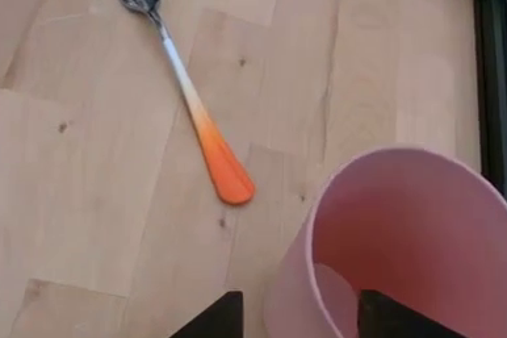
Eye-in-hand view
### If the orange-handled fork at 191,101 were pushed sideways until it fit snugly against the pink cup at 413,263, which way would it travel in the photo, left or right? Format: JSON
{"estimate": "right"}

### Which is horizontally closer to the left edge of the image, the orange-handled fork at 191,101 or the pink cup at 413,263? Format: JSON
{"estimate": "the orange-handled fork"}

